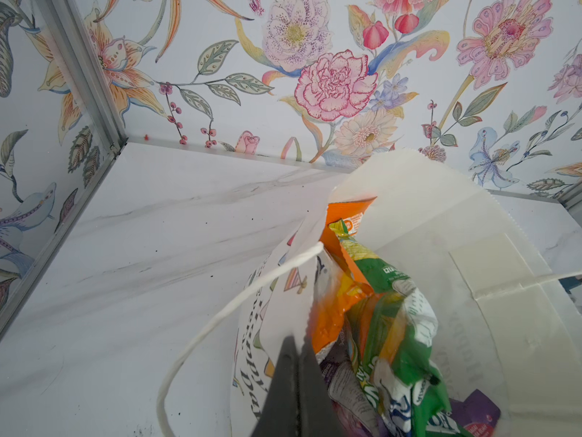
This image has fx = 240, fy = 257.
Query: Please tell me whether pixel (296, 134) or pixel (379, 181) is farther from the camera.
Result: Pixel (296, 134).
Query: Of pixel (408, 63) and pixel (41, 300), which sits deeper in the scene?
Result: Pixel (408, 63).
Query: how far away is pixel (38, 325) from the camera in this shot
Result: 31.0 cm.
